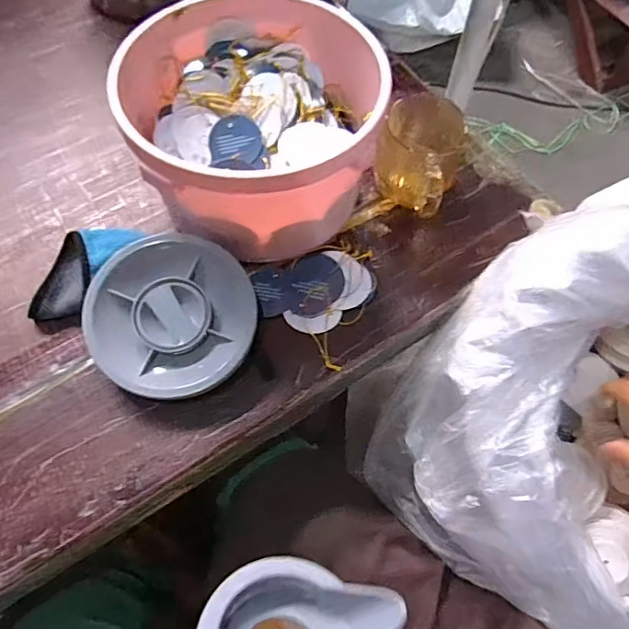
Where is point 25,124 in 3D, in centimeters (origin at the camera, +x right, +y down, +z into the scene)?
(-30.9, -20.2, 58.3)

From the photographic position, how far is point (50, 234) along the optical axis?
516 millimetres

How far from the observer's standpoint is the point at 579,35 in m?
1.73

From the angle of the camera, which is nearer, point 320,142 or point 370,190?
point 320,142

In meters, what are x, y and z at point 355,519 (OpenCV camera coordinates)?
(0.038, 0.190, 0.495)

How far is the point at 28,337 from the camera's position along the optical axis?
0.46m

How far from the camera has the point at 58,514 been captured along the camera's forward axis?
1.296 ft

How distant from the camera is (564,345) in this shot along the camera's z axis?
433 millimetres

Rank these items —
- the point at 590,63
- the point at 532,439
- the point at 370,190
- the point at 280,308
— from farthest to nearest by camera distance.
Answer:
the point at 590,63 > the point at 370,190 > the point at 280,308 > the point at 532,439

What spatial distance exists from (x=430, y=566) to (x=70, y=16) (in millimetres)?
739

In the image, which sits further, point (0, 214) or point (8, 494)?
point (0, 214)

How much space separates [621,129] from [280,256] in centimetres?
158.5

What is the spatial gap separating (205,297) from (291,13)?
10.61 inches

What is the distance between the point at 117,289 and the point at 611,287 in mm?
390

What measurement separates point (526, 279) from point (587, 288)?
1.81 inches

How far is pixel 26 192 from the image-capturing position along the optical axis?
541 millimetres

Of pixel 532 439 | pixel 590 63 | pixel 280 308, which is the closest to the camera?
pixel 532 439

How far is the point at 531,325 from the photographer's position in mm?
426

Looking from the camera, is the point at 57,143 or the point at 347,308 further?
the point at 57,143

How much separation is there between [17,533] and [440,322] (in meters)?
0.39

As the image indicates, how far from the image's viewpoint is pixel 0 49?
646 millimetres

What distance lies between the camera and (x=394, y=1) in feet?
5.28

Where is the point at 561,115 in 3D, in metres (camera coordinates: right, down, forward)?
(0.743, -0.597, 1.653)
